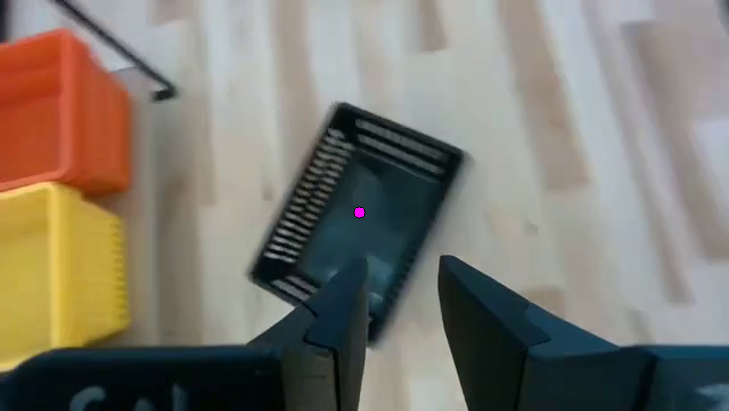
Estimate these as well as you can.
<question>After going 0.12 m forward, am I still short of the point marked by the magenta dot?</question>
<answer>yep</answer>
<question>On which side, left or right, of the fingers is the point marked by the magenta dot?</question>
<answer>left</answer>
